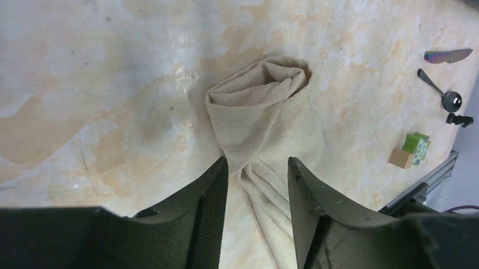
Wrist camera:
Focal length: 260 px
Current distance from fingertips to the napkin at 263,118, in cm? 3.3 centimeters
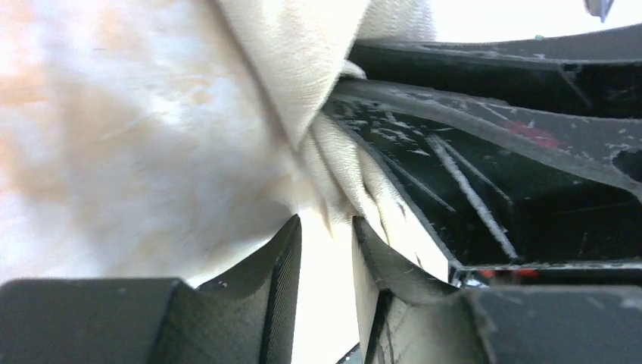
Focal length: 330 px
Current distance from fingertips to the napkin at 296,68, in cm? 7.7 centimeters
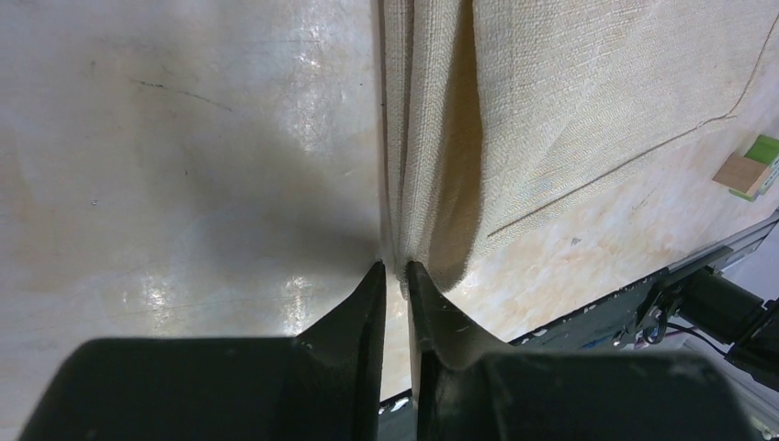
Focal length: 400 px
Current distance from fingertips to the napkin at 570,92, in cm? 9.6 centimeters
